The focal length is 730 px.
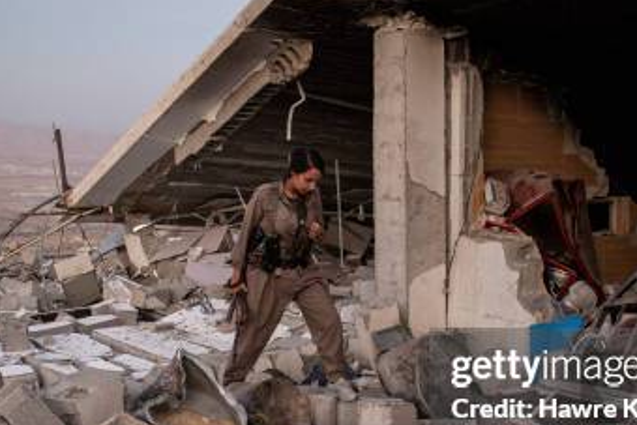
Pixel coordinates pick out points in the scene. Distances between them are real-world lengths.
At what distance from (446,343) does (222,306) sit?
145 inches

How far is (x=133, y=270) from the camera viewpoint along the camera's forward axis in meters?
10.5

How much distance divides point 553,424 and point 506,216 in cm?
235

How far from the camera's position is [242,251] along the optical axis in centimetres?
515

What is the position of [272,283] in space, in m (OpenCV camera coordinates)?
(-0.33, 0.52, 5.26)

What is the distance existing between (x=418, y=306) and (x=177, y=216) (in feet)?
18.2

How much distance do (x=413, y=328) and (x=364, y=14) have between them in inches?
101

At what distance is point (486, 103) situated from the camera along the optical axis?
6504 millimetres

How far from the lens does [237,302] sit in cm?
523

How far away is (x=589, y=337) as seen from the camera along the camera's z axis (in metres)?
4.79

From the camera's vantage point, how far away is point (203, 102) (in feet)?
25.2

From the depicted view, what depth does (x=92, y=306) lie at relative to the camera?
29.6 ft

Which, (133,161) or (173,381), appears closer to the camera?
(173,381)

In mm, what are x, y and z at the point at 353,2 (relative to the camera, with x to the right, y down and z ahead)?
(266, -1594, 5640)

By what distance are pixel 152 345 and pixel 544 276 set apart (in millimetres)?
3742

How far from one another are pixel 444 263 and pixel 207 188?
4.82 meters

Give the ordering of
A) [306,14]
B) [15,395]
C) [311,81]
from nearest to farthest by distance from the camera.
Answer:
[15,395], [306,14], [311,81]

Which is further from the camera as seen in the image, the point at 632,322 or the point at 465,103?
the point at 465,103

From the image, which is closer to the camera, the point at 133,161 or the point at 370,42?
the point at 370,42

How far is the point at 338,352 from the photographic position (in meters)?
5.38

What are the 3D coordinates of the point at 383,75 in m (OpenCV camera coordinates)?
(0.52, -1.09, 5.88)

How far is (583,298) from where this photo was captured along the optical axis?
20.5 ft

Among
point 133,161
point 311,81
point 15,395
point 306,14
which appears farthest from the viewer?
point 133,161
